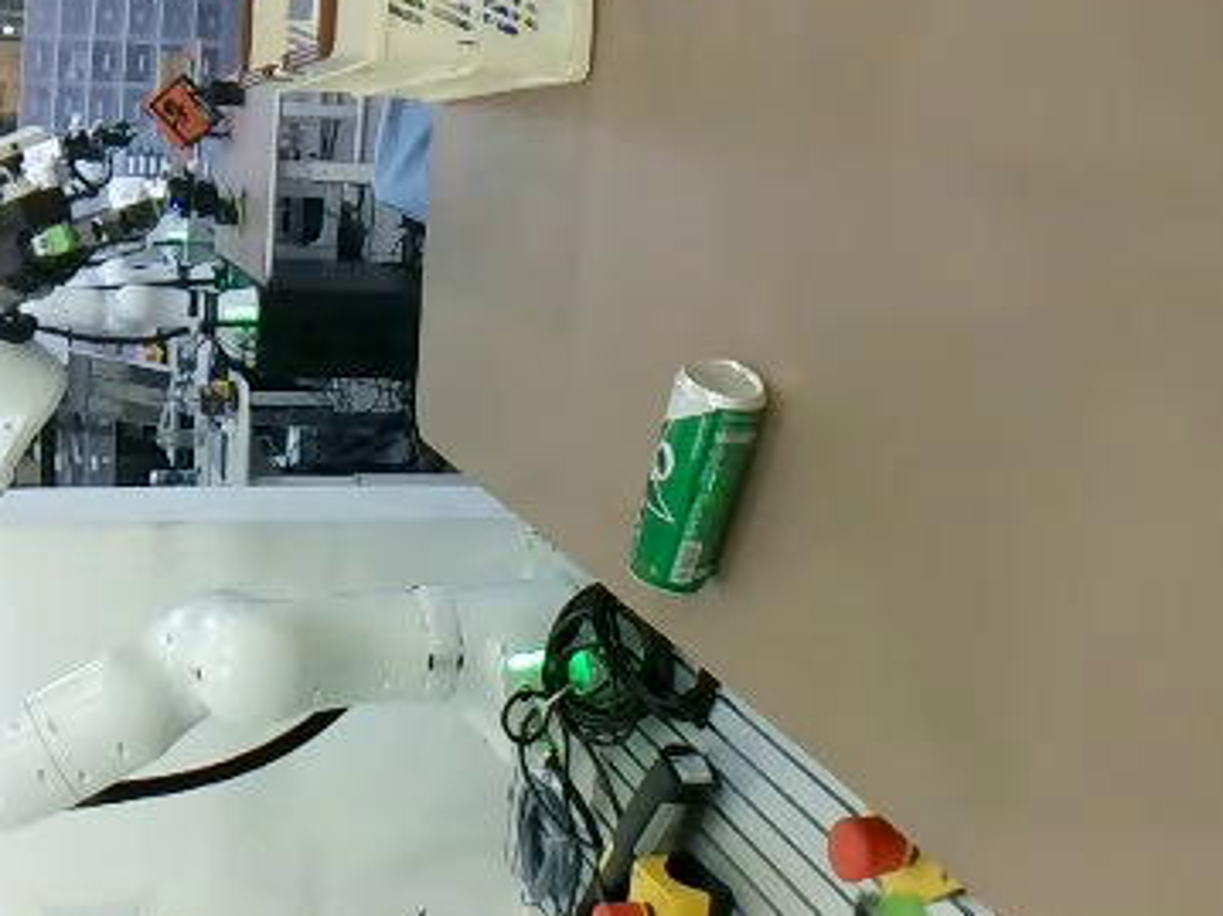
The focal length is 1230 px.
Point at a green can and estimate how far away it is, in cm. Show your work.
Pixel: (713, 420)
Edges: (667, 590), (727, 363)
Size in the image = sqrt((727 - 667)**2 + (590 - 363)**2) = 235 px
True size ~ 13.9 cm
Distance = focal length * true size / size in the image = 1230 * 13.9 / 235 = 72.8 cm
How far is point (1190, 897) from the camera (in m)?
0.39
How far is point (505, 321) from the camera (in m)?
1.06
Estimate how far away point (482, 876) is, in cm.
223.1
